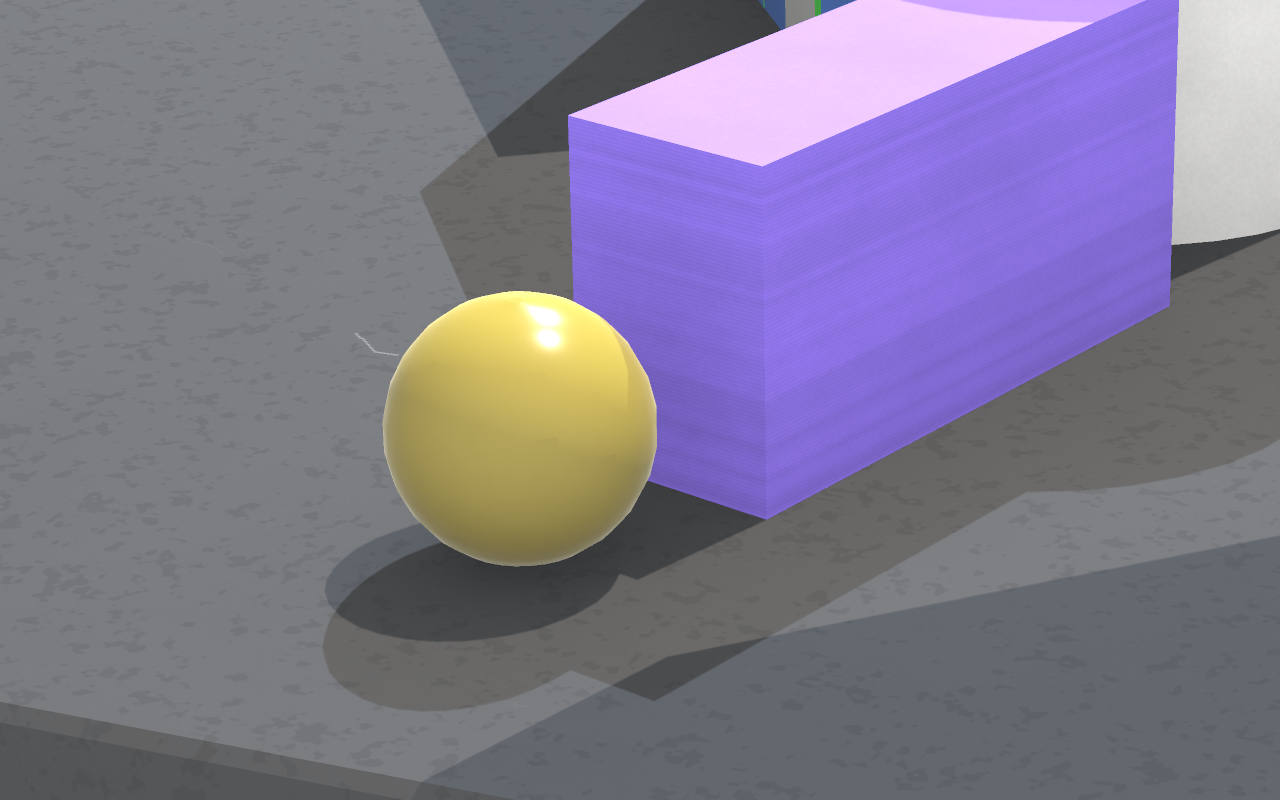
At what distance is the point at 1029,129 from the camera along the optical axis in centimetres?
63.5

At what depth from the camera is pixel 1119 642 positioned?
566 millimetres

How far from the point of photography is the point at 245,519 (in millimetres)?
610

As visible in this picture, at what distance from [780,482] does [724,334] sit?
0.025 meters

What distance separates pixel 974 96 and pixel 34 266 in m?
0.181

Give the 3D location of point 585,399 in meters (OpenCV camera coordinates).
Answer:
(-0.008, 0.000, 0.572)

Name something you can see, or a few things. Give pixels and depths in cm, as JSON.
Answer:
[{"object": "ball", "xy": [520, 428], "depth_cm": 56.9}]

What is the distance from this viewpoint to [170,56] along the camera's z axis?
0.816m

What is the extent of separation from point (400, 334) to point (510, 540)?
0.349ft

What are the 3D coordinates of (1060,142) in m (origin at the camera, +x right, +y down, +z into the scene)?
(0.066, -0.041, 0.643)

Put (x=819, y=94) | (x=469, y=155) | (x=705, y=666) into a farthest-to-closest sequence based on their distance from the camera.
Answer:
(x=469, y=155), (x=819, y=94), (x=705, y=666)

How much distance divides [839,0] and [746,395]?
205 millimetres

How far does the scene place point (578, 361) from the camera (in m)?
0.574

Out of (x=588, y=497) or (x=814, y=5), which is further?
(x=814, y=5)

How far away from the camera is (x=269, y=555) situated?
1.964 feet

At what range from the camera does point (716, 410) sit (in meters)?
0.606

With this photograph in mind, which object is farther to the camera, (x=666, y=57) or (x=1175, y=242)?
(x=666, y=57)

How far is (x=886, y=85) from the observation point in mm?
616
